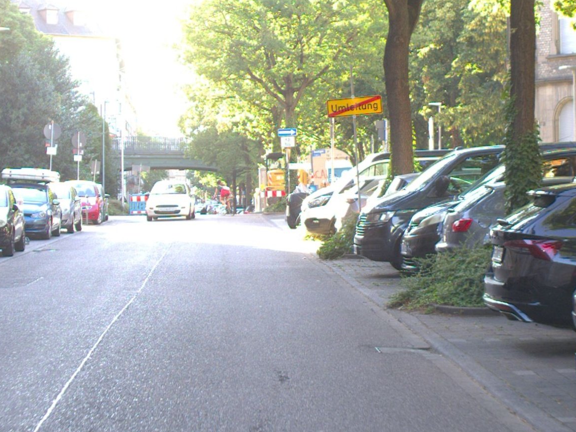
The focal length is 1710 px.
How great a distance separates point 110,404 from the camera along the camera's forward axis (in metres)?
11.2

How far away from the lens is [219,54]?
71.6 metres

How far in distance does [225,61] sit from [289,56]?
2.96m

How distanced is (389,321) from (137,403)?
7.00m

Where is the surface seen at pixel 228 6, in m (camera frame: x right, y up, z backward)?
(-2.42, 8.51, -69.62)

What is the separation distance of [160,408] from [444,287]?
857 centimetres

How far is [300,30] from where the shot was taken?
254ft

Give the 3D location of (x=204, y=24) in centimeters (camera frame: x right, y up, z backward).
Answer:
(-339, 770, -6883)

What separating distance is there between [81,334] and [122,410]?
16.9 ft

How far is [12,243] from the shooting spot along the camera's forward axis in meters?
34.5

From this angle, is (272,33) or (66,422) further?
(272,33)

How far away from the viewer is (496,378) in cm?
1290

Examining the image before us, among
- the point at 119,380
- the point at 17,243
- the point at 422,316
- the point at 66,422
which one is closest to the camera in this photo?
the point at 66,422

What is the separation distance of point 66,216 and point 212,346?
3026cm

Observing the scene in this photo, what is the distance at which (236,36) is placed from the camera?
234ft

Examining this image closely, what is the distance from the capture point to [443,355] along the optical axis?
15.0m

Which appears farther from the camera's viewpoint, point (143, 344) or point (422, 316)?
point (422, 316)

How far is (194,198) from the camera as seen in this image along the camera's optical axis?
6442cm

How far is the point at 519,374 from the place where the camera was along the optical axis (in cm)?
1315

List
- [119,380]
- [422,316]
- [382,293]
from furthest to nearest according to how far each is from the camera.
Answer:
[382,293] > [422,316] > [119,380]

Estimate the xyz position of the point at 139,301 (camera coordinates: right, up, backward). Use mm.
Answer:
(-1809, -1037, -20707)

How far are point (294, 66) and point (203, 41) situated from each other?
13.3 ft

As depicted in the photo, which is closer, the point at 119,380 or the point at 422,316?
the point at 119,380
